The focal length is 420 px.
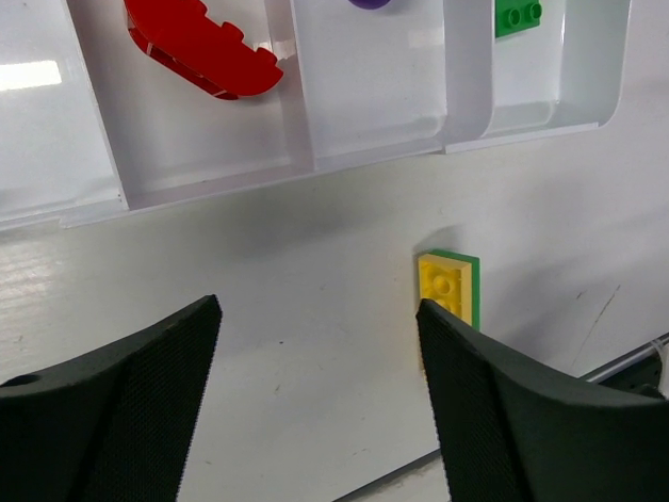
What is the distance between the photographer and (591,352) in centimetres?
39.1

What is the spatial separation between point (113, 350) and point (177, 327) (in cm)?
1.9

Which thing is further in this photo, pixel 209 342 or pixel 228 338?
pixel 228 338

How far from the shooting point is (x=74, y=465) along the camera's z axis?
0.068 m

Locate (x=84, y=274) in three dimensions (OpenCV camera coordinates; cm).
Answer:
(-11.4, 1.1, 18.9)

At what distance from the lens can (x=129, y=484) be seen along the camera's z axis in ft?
0.284

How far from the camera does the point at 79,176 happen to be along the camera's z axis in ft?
0.574

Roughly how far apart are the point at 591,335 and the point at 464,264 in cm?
22.8

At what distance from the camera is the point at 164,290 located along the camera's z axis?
8.12 inches

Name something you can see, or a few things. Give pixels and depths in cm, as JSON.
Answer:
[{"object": "red brick", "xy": [201, 45], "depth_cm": 15.4}]

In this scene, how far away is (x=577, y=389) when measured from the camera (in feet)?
0.236

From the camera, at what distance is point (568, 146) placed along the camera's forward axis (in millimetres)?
303

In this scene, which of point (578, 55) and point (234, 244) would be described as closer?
point (234, 244)

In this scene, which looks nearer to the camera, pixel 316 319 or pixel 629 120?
pixel 316 319

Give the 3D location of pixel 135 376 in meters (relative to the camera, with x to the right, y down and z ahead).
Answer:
(-0.043, 0.027, 0.089)

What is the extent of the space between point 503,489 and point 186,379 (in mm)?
86

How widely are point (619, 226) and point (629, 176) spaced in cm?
4.3

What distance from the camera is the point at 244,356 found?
235 mm
